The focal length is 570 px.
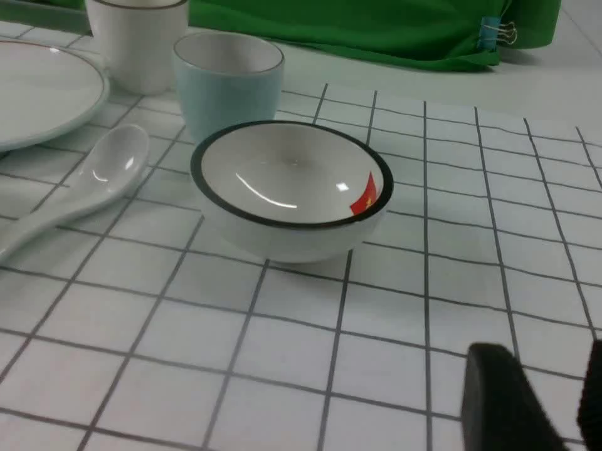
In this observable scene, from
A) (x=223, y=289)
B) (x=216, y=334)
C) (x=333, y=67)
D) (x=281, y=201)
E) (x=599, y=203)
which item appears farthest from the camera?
(x=333, y=67)

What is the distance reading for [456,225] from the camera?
1.268ft

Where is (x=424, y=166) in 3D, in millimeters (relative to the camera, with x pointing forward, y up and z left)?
(445, 47, -97)

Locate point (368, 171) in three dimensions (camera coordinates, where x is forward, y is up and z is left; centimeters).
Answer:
(34.5, 3.3, -4.1)

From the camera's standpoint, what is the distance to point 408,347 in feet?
0.966

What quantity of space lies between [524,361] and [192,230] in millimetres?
206

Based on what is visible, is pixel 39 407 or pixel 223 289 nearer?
pixel 39 407

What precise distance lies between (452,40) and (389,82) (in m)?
0.096

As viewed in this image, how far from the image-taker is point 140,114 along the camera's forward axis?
1.522 feet

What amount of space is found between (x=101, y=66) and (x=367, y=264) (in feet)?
1.070

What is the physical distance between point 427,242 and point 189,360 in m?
0.173

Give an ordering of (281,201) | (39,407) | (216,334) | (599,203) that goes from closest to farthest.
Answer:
1. (39,407)
2. (216,334)
3. (281,201)
4. (599,203)

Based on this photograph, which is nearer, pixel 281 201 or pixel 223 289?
pixel 223 289

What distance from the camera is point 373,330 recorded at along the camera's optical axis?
30.1 centimetres

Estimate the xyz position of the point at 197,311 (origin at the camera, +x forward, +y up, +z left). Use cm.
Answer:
(30.2, -4.5, 5.4)

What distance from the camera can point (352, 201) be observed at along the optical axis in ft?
1.161

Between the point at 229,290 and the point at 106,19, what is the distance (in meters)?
0.250

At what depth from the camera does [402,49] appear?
614 millimetres

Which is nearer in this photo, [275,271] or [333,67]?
[275,271]

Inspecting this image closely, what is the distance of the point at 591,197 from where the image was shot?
433 millimetres

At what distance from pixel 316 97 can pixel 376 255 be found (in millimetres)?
226

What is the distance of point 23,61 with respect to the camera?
1.600 feet

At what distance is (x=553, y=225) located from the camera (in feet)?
1.307
